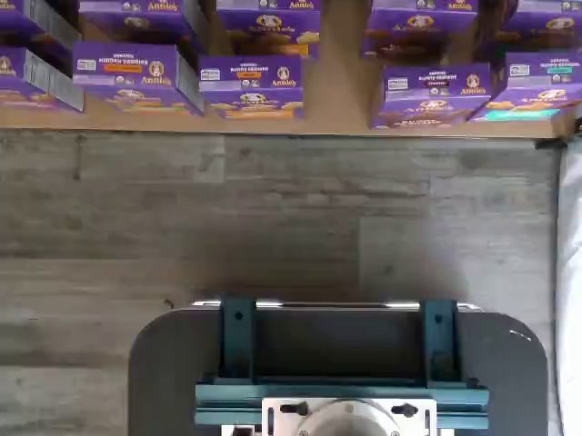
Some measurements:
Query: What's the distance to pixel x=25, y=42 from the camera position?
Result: Maybe 851 mm.
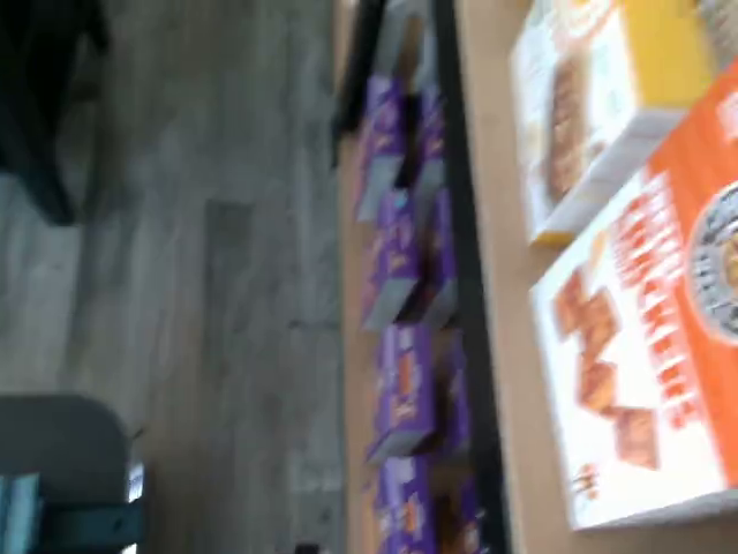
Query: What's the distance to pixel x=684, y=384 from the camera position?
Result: Maybe 274 mm.
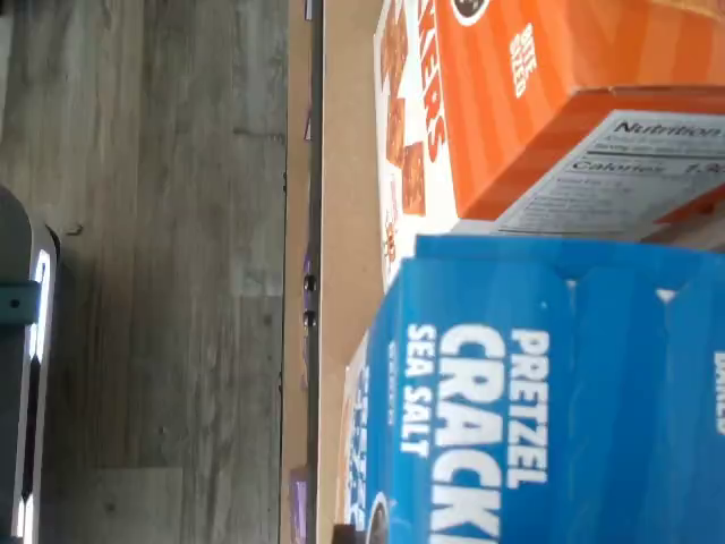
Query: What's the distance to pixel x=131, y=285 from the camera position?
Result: Maybe 1022 mm.
